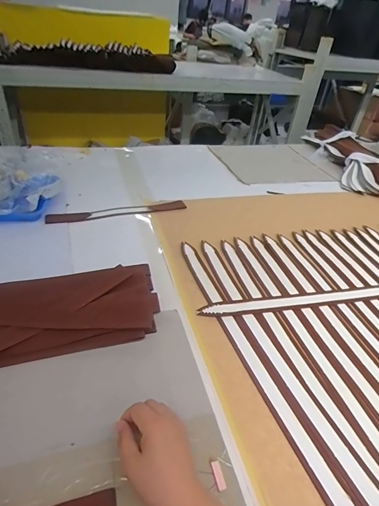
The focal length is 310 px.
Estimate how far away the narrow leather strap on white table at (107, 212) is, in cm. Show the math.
Edges: (44, 220), (185, 205)
Actual size ≈ 36.3 cm
Size in pixels = √((185 - 44)² + (220 - 205)²) = 142 px
Distance = focal length × actual size / size in pixels = 310 × 36.3 / 142 = 79.2 cm
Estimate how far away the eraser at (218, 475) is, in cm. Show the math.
Edges: (214, 460), (223, 491)
Actual size ≈ 3.8 cm
Size in pixels = √((223 - 214)² + (491 - 460)²) = 32 px
Distance = focal length × actual size / size in pixels = 310 × 3.8 / 32 = 36.8 cm
